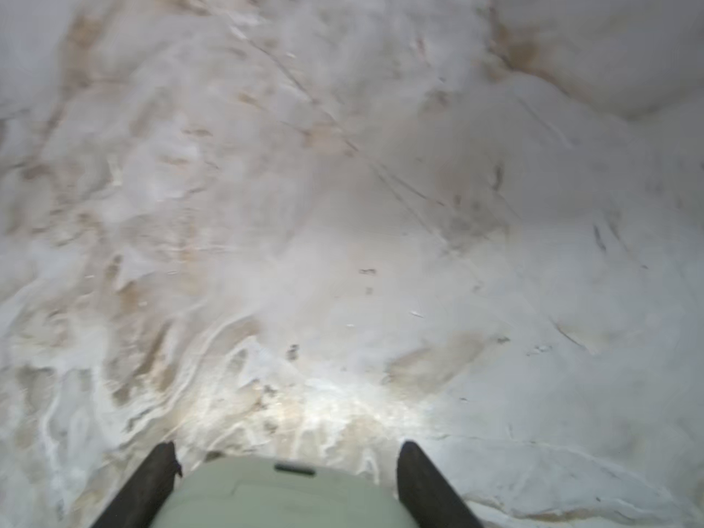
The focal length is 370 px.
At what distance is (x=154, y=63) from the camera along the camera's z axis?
18.7 centimetres

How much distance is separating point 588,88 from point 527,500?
0.179 meters

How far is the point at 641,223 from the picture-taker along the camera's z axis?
0.180 meters

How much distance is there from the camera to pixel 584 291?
7.28 inches

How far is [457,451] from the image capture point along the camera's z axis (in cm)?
19.9

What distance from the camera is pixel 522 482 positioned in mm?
198

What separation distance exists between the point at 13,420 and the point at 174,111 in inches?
9.23

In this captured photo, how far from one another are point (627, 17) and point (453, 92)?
69 mm

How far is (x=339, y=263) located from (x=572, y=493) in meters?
0.148

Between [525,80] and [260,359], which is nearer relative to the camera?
[525,80]

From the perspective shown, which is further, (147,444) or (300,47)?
(147,444)

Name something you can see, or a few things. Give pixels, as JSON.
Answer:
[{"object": "mint charging case", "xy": [281, 519]}]

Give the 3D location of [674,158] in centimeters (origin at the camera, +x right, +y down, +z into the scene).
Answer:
(12.9, -4.1, 17.6)

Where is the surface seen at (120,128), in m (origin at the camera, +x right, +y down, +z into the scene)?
(-0.136, -0.075, 0.193)

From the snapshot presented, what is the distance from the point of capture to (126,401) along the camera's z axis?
0.214 meters

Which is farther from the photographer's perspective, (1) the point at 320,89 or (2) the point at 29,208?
(2) the point at 29,208

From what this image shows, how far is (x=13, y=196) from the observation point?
20.4 cm

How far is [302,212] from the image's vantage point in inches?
7.50
